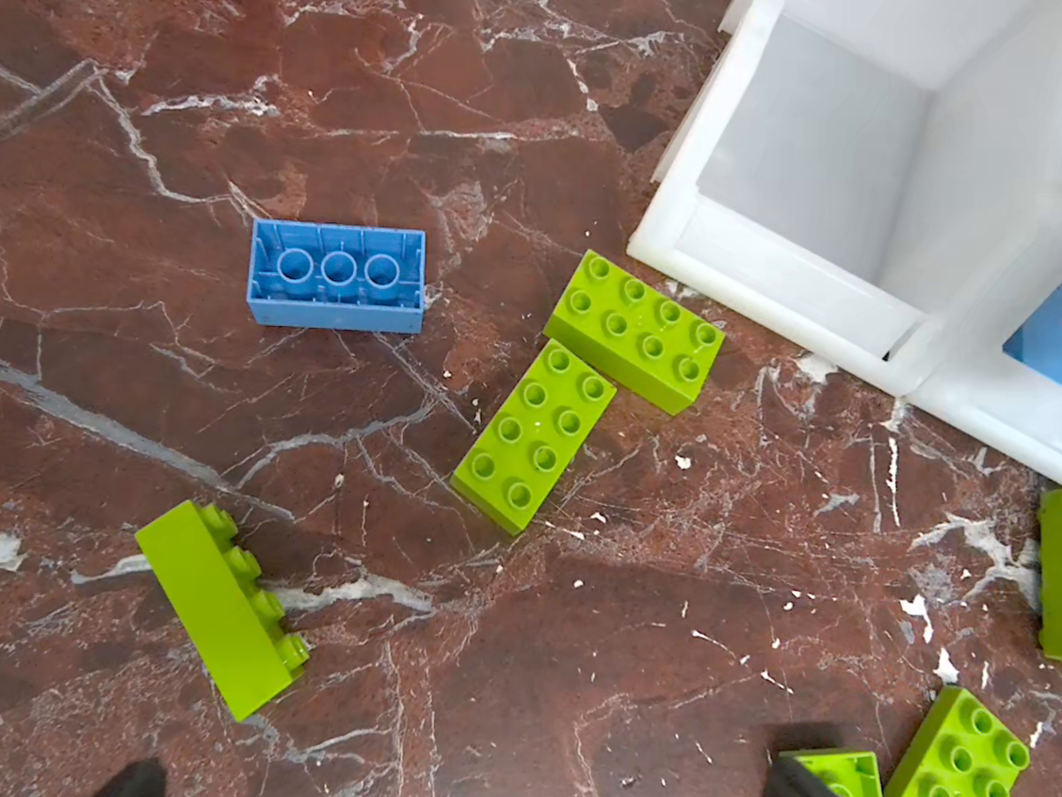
To slide the green brick @ (253,659) away from the centre of the photo, which side of it should you push on, left or right?
right
Which image direction, right or left, takes a centred tool toward the blue lego @ (329,274)?
left
With pixel columns counted from the left edge, is the centre column minus the green brick @ (253,659)'s column positive or negative?
positive
